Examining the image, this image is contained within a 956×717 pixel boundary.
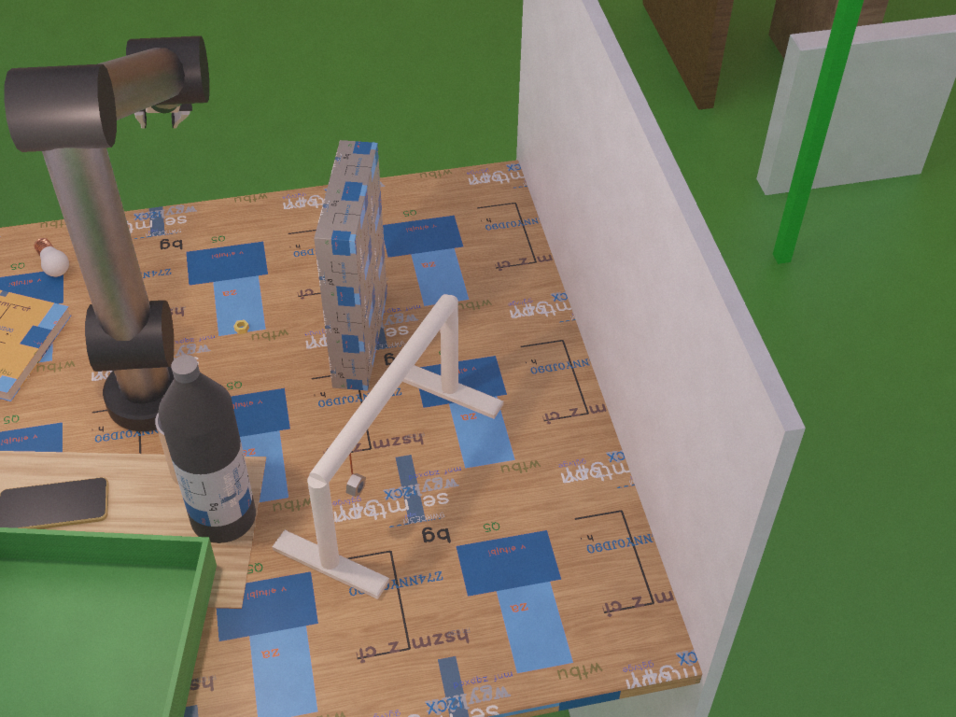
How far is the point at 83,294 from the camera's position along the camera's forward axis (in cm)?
194.9

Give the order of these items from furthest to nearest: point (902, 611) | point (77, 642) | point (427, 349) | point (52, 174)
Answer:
point (902, 611)
point (427, 349)
point (77, 642)
point (52, 174)

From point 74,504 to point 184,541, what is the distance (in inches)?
8.03

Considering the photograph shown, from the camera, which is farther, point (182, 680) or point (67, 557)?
point (67, 557)

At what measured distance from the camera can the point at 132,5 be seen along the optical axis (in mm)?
4131

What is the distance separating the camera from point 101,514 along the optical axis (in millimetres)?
1666

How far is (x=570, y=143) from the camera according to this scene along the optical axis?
1784 millimetres

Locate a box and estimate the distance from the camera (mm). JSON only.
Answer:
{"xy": [352, 263], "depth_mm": 1630}

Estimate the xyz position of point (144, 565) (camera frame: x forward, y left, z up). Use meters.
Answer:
(1.622, 0.435, -0.269)

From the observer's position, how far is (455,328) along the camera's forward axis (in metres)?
1.706

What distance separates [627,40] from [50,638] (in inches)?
118.46

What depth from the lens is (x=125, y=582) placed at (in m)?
1.605

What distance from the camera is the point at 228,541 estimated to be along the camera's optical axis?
5.408ft

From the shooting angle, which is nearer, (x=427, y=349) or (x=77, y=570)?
(x=77, y=570)

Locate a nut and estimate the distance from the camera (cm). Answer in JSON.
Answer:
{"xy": [356, 485], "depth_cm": 157.3}

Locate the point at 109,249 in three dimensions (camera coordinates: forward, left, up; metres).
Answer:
(1.540, 0.455, 0.134)

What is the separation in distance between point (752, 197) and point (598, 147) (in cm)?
200.1

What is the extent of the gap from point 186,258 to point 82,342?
8.79 inches

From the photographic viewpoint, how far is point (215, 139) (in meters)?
3.678
